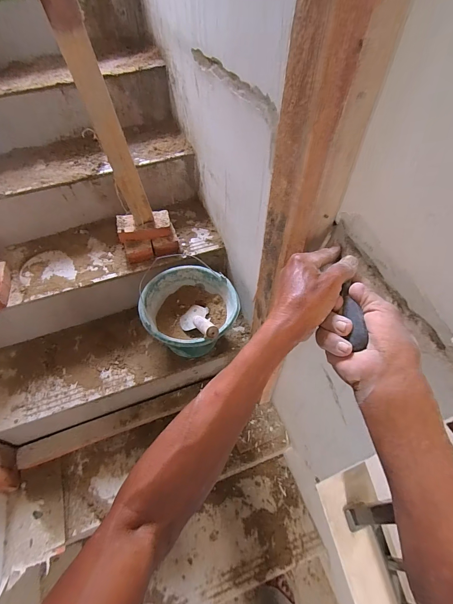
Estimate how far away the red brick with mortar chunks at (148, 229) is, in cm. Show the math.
Opposite edges: (116, 230), (171, 223)
Real span ≈ 17.1 cm
Span in pixels = √((171 - 116)² + (230 - 223)²) = 55 px
Focal length ≈ 290 px
Distance from the camera = focal length × real span / span in pixels = 290 × 17.1 / 55 = 90.2 cm
